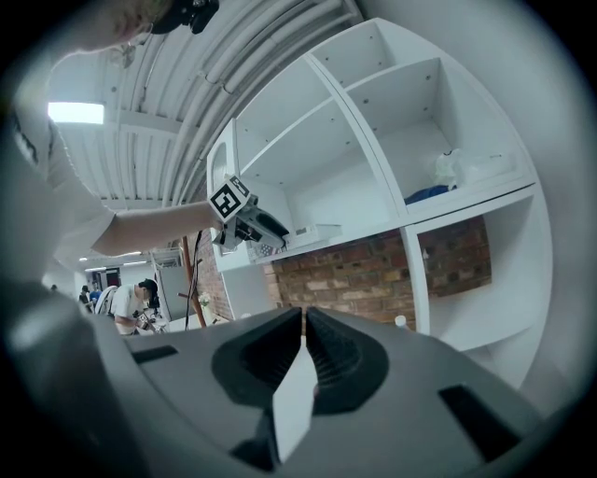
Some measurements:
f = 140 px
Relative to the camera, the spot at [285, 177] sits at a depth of 56 centimetres.
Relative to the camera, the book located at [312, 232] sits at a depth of 29 centimetres.
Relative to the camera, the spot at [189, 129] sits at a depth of 107 centimetres.
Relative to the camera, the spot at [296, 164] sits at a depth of 48 centimetres.
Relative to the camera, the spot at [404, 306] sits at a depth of 44 centimetres.
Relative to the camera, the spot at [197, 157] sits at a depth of 127 centimetres.
